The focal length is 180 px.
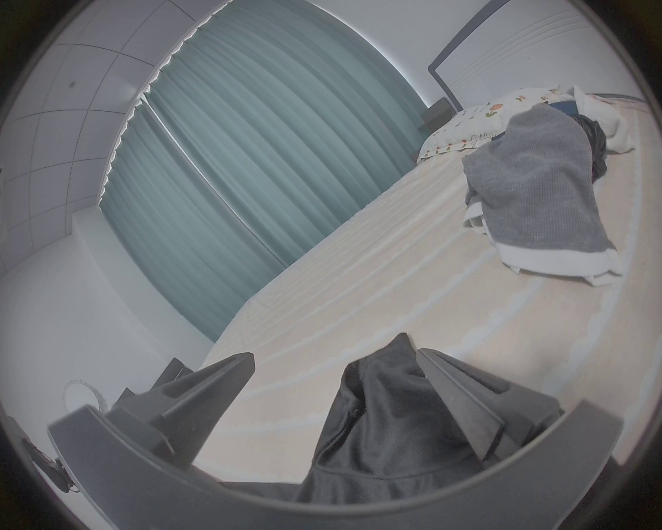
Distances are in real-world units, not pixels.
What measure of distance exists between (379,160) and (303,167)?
56.9cm

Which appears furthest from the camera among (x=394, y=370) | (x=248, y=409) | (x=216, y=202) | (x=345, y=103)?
(x=216, y=202)

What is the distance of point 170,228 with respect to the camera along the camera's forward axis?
55.09 inches

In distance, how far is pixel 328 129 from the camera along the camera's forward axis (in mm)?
1094

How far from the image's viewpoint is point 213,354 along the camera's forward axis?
30.47 inches

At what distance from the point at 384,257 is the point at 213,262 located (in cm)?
172.1

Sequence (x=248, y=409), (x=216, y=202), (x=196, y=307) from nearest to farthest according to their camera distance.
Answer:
(x=248, y=409), (x=216, y=202), (x=196, y=307)

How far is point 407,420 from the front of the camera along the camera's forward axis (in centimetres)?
9.7

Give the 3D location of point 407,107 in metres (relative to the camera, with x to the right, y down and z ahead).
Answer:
(0.577, -1.184, 1.002)

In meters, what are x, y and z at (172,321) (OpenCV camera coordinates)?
(-1.959, 0.699, 1.710)

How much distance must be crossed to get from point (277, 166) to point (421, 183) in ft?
3.466

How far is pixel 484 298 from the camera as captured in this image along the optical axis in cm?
14.6

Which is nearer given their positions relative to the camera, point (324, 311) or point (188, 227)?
point (324, 311)

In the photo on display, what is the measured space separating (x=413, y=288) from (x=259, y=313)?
69.5 cm

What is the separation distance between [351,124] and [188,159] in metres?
1.387

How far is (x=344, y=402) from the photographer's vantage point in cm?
14.8

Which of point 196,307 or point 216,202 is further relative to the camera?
point 196,307

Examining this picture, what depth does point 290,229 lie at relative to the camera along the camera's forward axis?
1409 millimetres

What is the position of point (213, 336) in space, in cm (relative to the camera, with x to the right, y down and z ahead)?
(-152.5, 93.3, 198.6)

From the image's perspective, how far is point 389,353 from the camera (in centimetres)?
16.4

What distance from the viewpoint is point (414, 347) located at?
167mm

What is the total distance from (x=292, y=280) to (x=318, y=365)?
1.891ft

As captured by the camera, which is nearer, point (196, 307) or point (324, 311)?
point (324, 311)
